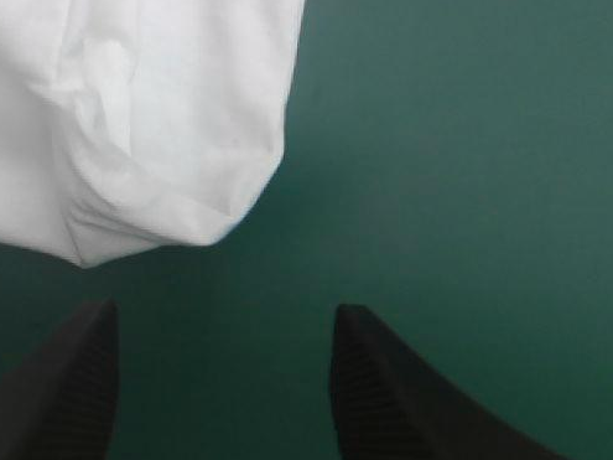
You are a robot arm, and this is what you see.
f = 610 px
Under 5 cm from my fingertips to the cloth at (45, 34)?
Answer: no
